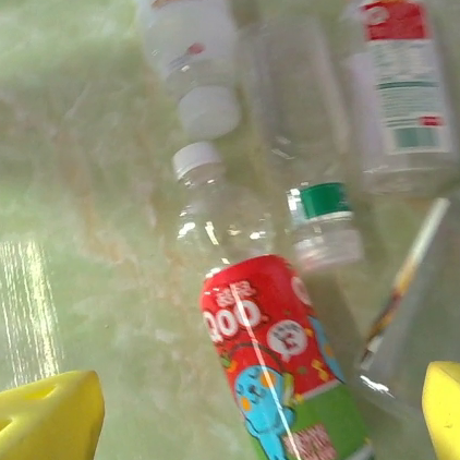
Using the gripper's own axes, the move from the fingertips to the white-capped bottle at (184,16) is 47 mm left, 77 mm up and 230 mm forward.
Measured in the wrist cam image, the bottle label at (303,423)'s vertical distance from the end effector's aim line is 105 mm down.
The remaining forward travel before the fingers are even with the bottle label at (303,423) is 77 mm.
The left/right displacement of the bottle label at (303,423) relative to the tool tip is 22 mm right.
